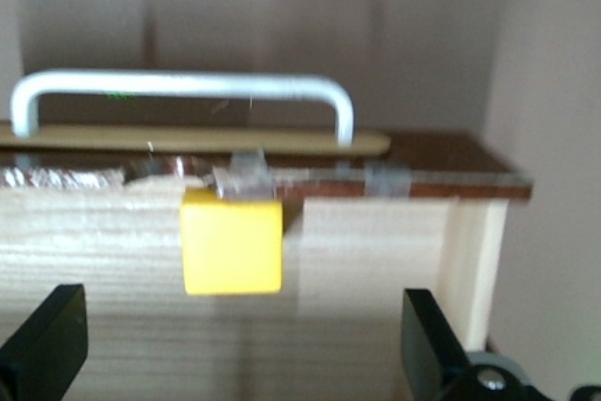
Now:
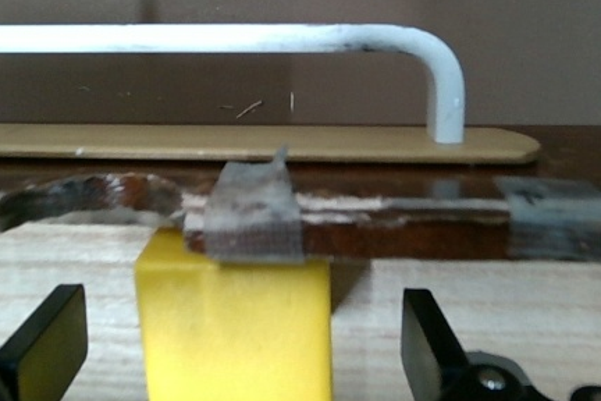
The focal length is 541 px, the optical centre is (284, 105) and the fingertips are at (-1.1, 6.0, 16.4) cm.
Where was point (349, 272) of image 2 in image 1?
[292, 213]
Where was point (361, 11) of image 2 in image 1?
[294, 52]
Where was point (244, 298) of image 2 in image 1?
[238, 220]
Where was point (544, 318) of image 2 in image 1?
[400, 239]
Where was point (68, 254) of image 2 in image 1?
[119, 203]
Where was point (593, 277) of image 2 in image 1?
[427, 215]
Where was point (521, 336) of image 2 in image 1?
[388, 249]
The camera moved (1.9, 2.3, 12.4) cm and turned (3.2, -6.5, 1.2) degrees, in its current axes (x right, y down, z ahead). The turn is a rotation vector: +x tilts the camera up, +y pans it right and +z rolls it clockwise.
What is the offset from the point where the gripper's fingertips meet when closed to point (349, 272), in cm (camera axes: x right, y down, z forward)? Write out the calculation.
Same point in image 1: (292, 213)
Lens distortion: small
Corrected for the turn = (292, 213) rotated by (-3.2, 6.5, -1.2) degrees = (357, 245)
Parallax in y = 245 - 272 = -27 px
Pixels from centre = 245 - 105 = 140 px
Depth = (focal length · move down - pixels from centre · move ahead) / parallax = (541 · 2.3 - 140 · 12.4) / (-27) = (1244.3 - 1736) / (-27) = -491.7 / (-27) = 18.2 cm
Right of the camera = (x - centre x) · depth / focal length = (349 - 284) · 18.2 / 541 = 2.2 cm
Down from the camera = (y - centre y) · depth / focal length = (272 - 105) · 18.2 / 541 = 5.6 cm
From the fingertips = (right, down, depth) - fingertips = (2.2, 5.6, 18.2) - (-1.1, 6.0, 16.4) = (3.3, -0.4, 1.8) cm
Would the fingertips close on that exact spot? no
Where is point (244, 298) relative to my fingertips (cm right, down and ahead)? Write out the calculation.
Same point in image 1: (238, 220)
Lens distortion: small
Corrected for the turn = (238, 220) rotated by (-3.2, 6.5, -1.2) degrees = (302, 252)
Parallax in x = 302 - 244 = 58 px
Pixels from centre = 302 - 284 = 18 px
Depth = (focal length · move right - pixels from centre · move ahead) / parallax = (541 · 1.9 - 18 · 12.4) / 58 = (1027.9 - 223.2) / 58 = 804.7 / 58 = 13.9 cm
Right of the camera = (x - centre x) · depth / focal length = (244 - 284) · 13.9 / 541 = -1.0 cm
Down from the camera = (y - centre y) · depth / focal length = (298 - 105) · 13.9 / 541 = 5.0 cm
From the fingertips = (right, down, depth) - fingertips = (-1.0, 5.0, 13.9) - (-1.1, 6.0, 16.4) = (0.1, -1.0, -2.5) cm
Would the fingertips close on that exact spot? maybe
